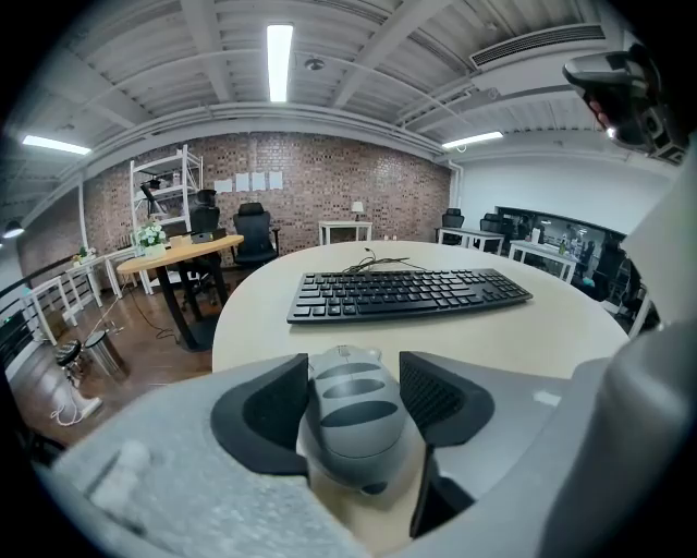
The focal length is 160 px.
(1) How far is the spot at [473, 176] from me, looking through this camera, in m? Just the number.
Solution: 3.27
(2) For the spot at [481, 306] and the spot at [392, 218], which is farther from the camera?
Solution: spot at [392, 218]
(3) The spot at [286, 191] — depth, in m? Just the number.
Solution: 2.53
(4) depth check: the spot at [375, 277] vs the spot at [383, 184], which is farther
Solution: spot at [383, 184]
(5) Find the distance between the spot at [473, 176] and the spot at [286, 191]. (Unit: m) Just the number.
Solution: 4.43
